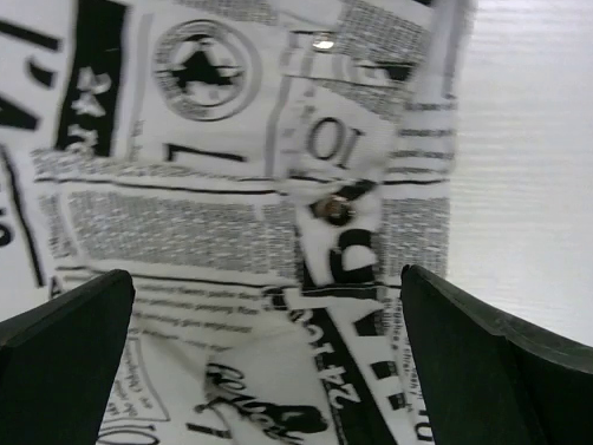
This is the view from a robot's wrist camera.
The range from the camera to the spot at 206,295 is 23.7cm.
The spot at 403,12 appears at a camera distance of 19.9cm.
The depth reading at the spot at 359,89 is 20.8cm.
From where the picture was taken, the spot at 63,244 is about 24.4cm away.
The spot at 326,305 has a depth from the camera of 23.0cm.
